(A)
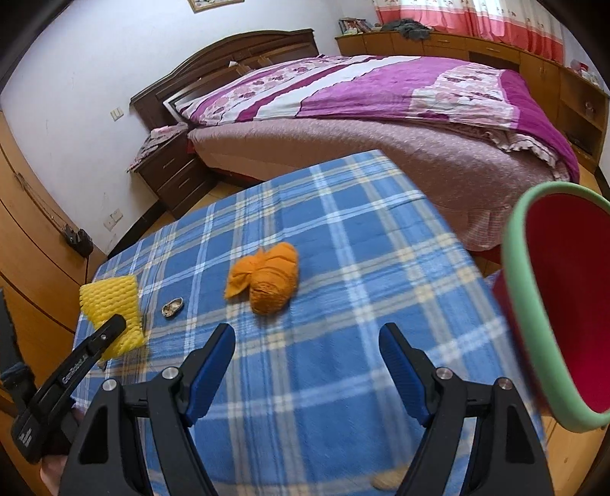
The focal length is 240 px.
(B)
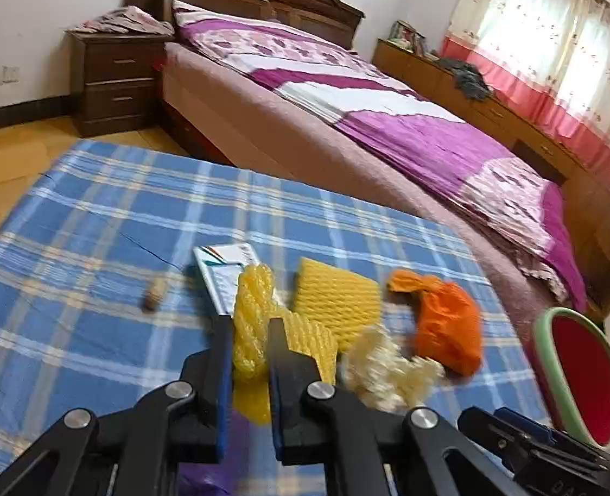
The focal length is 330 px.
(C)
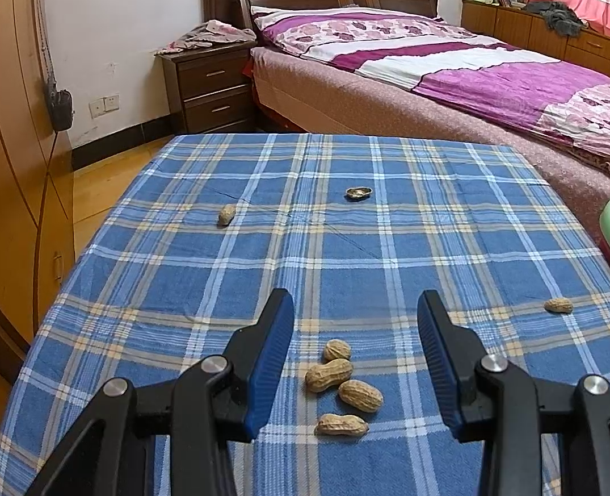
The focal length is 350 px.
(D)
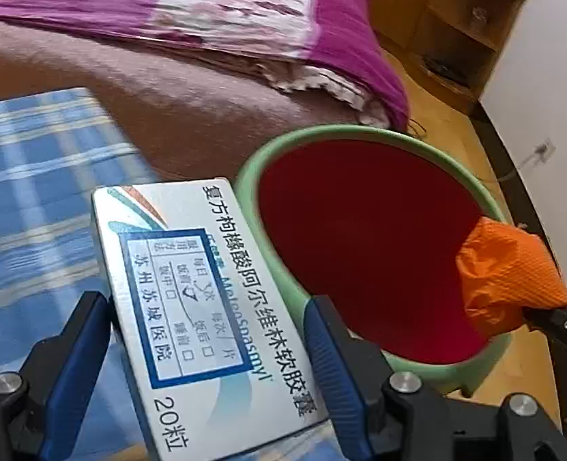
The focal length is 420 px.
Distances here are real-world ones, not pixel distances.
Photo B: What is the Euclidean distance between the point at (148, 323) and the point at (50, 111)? Roughly 182.5 cm in a straight line.
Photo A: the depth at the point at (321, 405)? 12.9 cm, roughly.
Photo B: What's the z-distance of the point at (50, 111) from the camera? 129.3 cm or so.
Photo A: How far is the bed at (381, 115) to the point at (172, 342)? Close to 68.8 cm.
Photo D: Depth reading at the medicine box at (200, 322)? It's roughly 11.0 cm from the lens.
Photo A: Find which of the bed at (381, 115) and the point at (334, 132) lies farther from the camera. It's the point at (334, 132).
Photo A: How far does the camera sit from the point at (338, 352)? It's roughly 14.8 cm from the lens.
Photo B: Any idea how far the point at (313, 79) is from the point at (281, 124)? Roughly 47.2 cm.
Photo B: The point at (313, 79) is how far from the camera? The camera is 131.2 cm from the point at (313, 79).
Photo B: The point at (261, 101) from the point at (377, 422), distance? I get 112.6 cm.
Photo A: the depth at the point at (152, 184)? 124.5 cm from the camera.
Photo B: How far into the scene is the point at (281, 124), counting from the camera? 100.0 cm, roughly.
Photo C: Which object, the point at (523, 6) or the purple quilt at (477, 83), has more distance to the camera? The point at (523, 6), by depth.
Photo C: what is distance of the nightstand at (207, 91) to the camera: It's 158.0 cm away.
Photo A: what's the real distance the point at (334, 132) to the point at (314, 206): I get 51.2 cm.
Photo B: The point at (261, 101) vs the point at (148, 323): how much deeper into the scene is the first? 84.3 cm behind.
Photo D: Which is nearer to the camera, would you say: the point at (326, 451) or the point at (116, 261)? It's the point at (116, 261).
